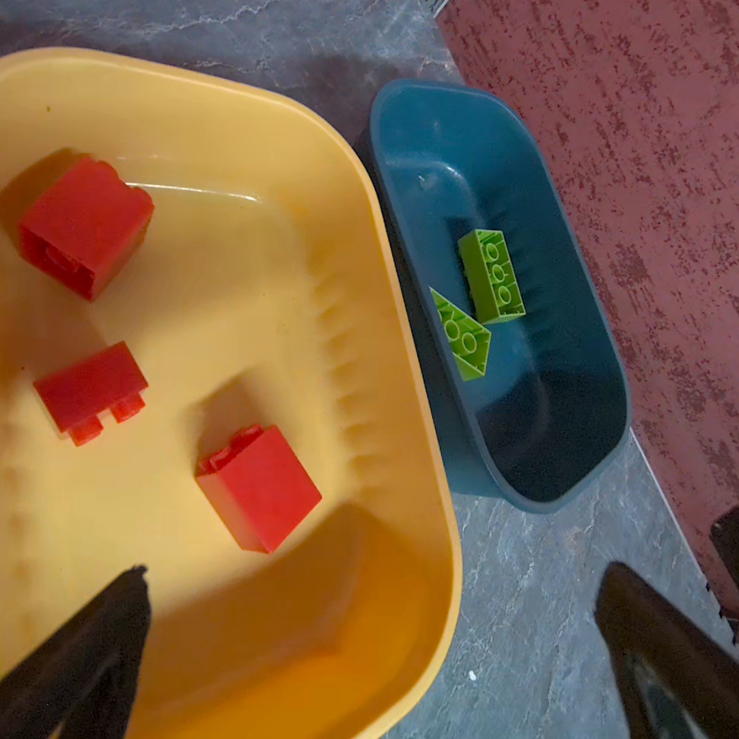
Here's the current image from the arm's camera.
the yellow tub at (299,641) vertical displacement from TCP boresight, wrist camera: down: 0.126m
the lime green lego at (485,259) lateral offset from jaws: right: 0.087m
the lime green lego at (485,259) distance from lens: 0.343m
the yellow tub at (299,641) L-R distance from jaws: left: 0.033m
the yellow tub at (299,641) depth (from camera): 0.211m
